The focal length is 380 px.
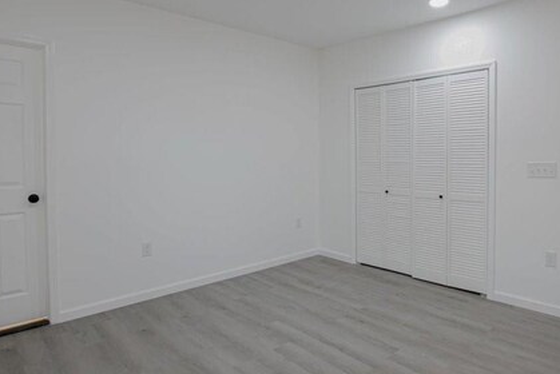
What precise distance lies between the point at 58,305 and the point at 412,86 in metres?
3.78

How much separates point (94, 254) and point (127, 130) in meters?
1.10

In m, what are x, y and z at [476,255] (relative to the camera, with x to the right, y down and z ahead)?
(1.88, 0.65, 3.46)

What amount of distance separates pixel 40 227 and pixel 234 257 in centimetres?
178

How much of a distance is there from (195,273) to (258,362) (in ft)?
5.53

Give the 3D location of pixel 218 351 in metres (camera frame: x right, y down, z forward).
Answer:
(-0.39, 1.12, 2.76)

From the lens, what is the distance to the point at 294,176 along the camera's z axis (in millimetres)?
4867

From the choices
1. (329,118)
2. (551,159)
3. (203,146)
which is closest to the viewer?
(551,159)

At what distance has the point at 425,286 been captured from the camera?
377 cm

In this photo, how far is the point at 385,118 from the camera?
13.9 ft

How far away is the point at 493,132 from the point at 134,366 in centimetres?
334

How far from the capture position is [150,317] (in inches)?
134

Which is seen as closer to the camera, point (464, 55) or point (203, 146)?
point (464, 55)

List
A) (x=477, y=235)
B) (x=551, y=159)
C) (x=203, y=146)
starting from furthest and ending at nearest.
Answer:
1. (x=203, y=146)
2. (x=477, y=235)
3. (x=551, y=159)

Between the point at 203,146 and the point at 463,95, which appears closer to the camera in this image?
the point at 463,95

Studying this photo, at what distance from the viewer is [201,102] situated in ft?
13.2

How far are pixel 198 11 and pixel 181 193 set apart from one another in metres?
1.76

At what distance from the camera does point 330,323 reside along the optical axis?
3.06 metres

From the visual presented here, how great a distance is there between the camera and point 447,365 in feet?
7.76

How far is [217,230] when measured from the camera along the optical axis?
13.8ft

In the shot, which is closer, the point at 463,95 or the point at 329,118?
the point at 463,95

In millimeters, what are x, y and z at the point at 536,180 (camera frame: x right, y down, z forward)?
(2197, -50, 3008)

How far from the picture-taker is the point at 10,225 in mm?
3257
